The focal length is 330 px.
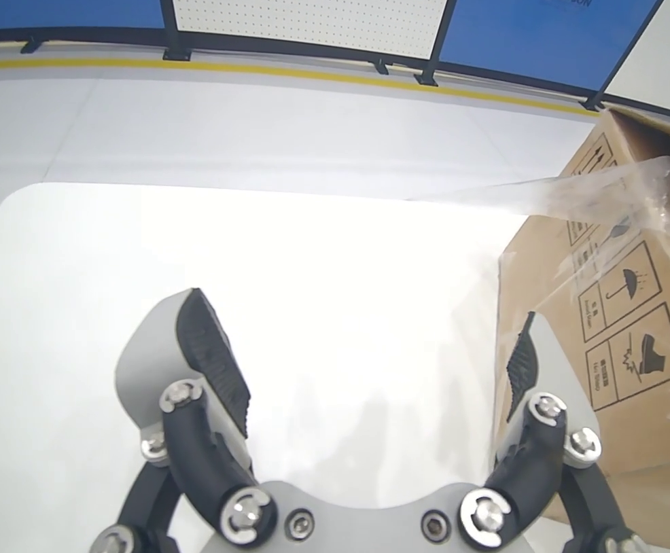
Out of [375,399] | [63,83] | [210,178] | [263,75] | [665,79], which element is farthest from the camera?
[665,79]

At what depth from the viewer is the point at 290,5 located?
1769 millimetres

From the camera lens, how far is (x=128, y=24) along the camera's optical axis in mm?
1670

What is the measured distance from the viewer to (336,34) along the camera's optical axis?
190.8 centimetres

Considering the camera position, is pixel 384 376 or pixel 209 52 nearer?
pixel 384 376

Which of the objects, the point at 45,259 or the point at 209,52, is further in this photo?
the point at 209,52

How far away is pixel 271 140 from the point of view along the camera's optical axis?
1.486 metres

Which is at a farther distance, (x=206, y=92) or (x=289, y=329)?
(x=206, y=92)

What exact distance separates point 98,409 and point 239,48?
2187 mm

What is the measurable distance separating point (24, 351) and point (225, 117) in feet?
5.069

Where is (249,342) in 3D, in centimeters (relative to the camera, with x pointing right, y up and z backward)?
(-6.4, -5.0, -24.8)

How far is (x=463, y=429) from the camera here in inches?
8.76

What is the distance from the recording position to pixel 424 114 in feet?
6.130

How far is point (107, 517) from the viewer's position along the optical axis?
6.87 inches

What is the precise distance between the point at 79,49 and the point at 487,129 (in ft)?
7.316

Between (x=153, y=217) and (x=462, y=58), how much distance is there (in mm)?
2467

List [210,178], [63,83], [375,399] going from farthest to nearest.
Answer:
[63,83]
[210,178]
[375,399]

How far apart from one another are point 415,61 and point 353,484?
2461 mm

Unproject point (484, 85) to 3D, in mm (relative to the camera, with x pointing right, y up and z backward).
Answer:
(1056, 1357, -2255)

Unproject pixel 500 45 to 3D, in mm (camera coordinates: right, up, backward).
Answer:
(1071, 1516, -2052)

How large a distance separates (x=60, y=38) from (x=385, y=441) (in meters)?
2.373

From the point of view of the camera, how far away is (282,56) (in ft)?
6.497

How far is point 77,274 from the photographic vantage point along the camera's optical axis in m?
0.267
